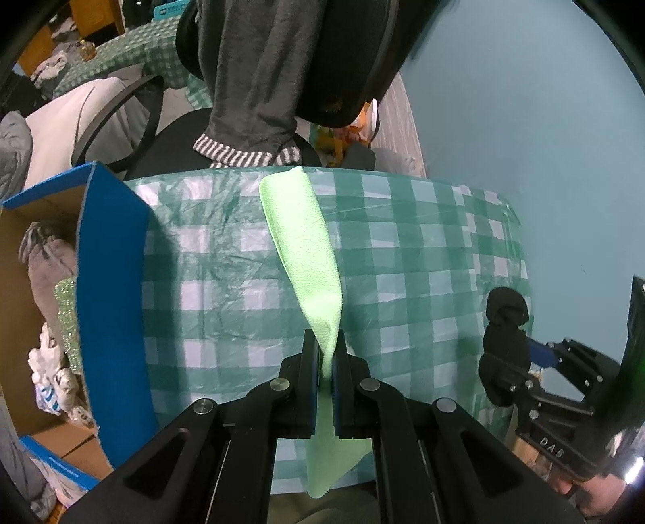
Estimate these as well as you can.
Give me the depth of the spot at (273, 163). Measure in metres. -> 0.470m
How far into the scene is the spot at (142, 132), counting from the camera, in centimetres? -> 84.5cm
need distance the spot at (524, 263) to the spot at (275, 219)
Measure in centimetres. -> 41.3cm
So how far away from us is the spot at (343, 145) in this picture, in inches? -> 28.7in
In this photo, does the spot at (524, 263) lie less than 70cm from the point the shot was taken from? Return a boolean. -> True
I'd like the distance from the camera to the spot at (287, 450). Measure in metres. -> 0.221m
